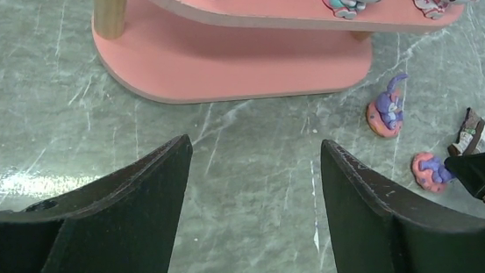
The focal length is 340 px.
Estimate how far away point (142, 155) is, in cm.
36.9
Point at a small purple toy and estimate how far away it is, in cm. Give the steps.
Position in the image: (385, 114)
Edges: (382, 136), (388, 82)
Size in pixels = √((388 - 382)² + (136 - 82)²) = 54 px
True size ≈ 8.0 cm
Distance from the camera = focal length × true size / size in pixels = 340 × 8.0 / 54 = 50.4 cm
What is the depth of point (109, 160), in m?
0.35
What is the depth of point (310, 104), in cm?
48.9
